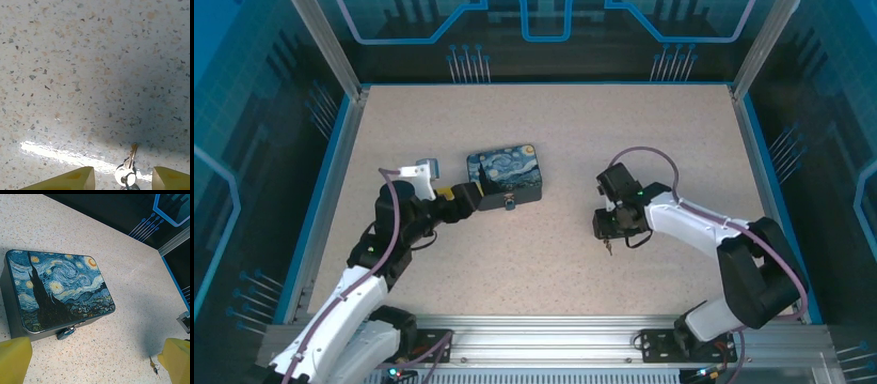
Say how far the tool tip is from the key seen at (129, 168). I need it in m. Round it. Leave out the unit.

0.03

